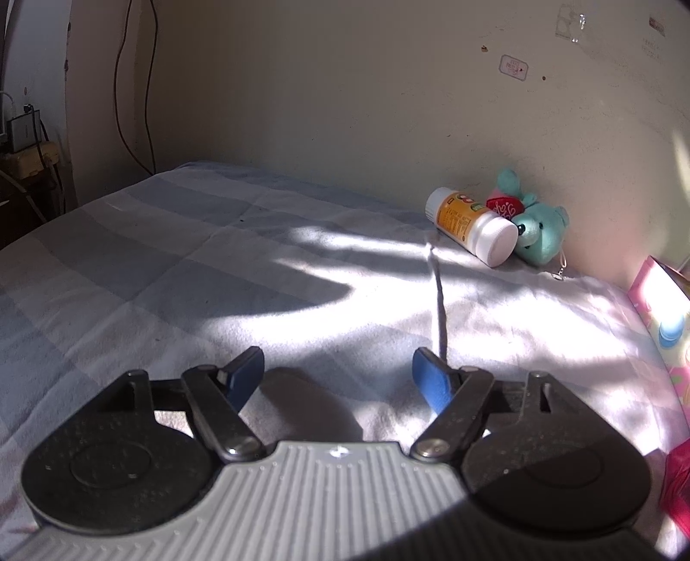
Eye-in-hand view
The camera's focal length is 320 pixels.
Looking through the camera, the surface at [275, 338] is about 18.2 centimetres away.
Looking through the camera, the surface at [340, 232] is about 30.5 centimetres away.
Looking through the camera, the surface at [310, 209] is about 33.9 centimetres away.
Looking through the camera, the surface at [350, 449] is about 6.2 centimetres away.
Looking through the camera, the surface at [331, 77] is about 34.2 centimetres away.
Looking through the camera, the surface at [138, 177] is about 47.2 centimetres away.
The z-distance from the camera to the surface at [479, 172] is 35.2 centimetres.
